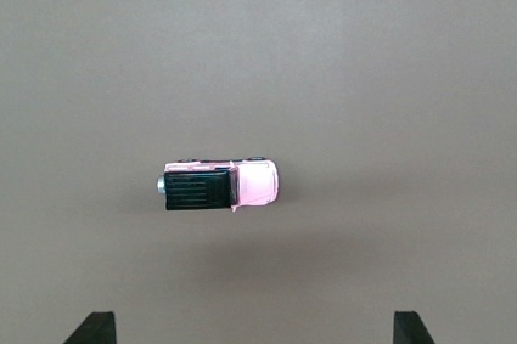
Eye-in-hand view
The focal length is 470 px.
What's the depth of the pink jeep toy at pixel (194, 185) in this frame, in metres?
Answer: It's 0.501 m away.
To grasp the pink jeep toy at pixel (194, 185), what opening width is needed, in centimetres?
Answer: Maybe 5.1 cm.
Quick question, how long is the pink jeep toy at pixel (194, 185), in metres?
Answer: It comes to about 0.131 m.
